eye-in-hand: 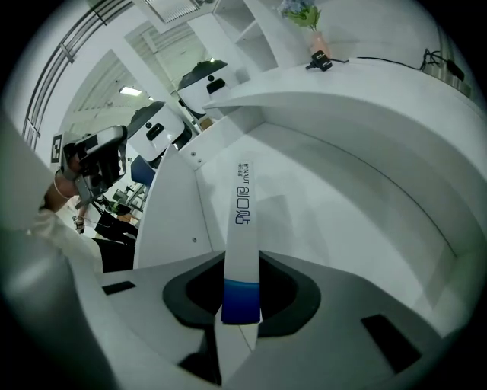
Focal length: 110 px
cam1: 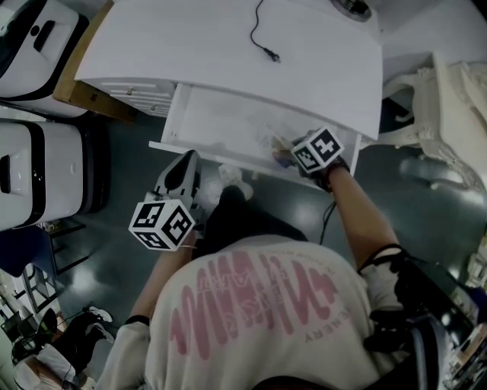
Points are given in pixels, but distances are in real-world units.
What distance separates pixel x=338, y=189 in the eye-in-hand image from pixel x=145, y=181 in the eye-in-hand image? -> ~1.869 m
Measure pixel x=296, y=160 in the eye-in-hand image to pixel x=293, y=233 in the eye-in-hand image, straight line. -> Just about 0.130 m.
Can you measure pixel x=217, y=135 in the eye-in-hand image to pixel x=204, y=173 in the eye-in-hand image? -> It comes to 0.119 m.
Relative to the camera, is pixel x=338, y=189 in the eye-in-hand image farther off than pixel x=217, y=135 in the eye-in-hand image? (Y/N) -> N
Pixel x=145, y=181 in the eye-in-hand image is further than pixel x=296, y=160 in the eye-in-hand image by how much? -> It's 1.083 m deeper.
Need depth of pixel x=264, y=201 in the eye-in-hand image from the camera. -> That's 0.179 m.
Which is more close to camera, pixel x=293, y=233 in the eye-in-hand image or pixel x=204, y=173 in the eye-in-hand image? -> Closer: pixel x=293, y=233 in the eye-in-hand image
